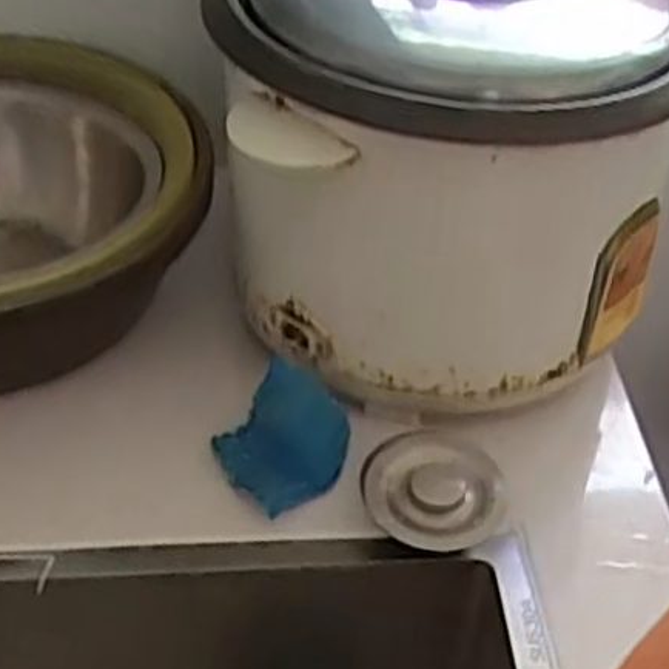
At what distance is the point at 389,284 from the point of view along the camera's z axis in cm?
71.3

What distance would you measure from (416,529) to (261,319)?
0.17 metres

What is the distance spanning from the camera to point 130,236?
0.65 metres

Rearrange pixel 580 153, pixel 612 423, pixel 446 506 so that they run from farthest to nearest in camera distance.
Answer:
pixel 612 423 → pixel 446 506 → pixel 580 153

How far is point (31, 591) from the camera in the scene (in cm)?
62.7

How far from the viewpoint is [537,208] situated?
63.0cm

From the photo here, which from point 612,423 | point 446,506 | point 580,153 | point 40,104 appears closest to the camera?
point 580,153

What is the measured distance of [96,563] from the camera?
2.079 ft

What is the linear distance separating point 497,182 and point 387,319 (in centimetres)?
17.9

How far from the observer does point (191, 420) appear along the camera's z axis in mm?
736

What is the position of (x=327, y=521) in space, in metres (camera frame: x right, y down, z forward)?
(-0.004, 0.109, 0.640)

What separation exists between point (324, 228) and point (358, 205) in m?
0.04

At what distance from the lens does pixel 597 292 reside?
67.4 centimetres

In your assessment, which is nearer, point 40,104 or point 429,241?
point 429,241

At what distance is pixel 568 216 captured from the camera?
64.7 centimetres

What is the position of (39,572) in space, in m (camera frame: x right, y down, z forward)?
(-0.165, 0.133, 0.622)

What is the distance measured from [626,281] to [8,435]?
0.41m

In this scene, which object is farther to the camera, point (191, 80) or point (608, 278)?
point (191, 80)

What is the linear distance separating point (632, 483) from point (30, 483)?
0.40 metres

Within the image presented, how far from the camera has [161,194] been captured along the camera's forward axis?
29.39 inches

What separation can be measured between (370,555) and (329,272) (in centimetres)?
18.5

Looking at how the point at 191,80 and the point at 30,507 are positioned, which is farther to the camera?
the point at 191,80

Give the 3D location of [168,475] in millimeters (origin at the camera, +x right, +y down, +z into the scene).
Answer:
(-112, 95, 751)
